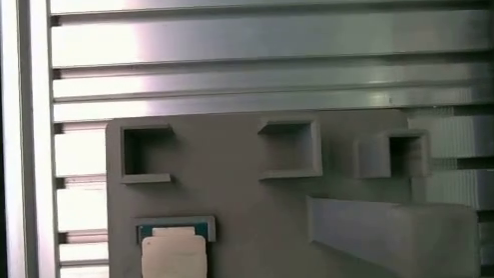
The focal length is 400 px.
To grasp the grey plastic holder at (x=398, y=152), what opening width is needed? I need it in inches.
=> 2
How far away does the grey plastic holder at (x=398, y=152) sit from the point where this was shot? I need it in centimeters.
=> 27
